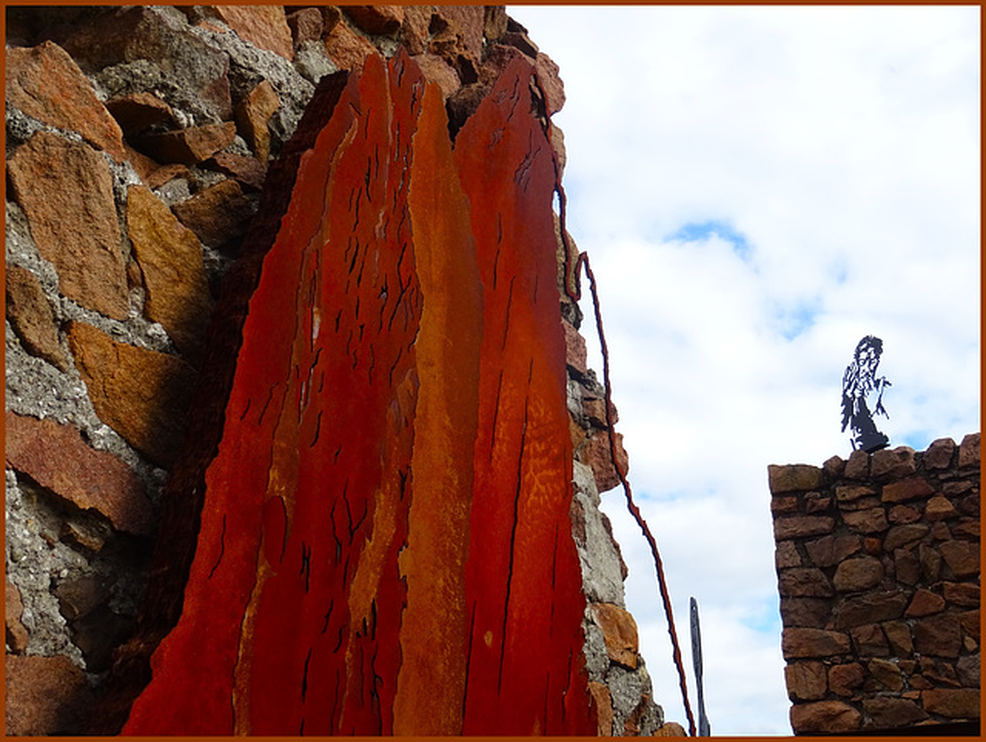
Along the viewing direction, how far away is the rusty cable at [607, 399]? Measure in metres.
4.63 m
Looking at this photo, is the gray rock at [596, 545] or the laser cut art at [379, 444] farther from where the picture was taken?
the gray rock
How far into the scene is the spot at [48, 593], counting from the camera? Measure in metres.
3.58 m
How far from the camera would you say the spot at [433, 262] is? Measure in metres.
4.06 m
Find the depth of the spot at [247, 530]. Measure in metres.
3.64 m
Not the pixel distance, the real one: how far is the rusty cable at [607, 399] from the laser cut art at [379, 444]? Measure in metres.
1.06 m
Where along the depth axis is the spot at [302, 80], counting from the camera? Measure in metres.
4.29 m
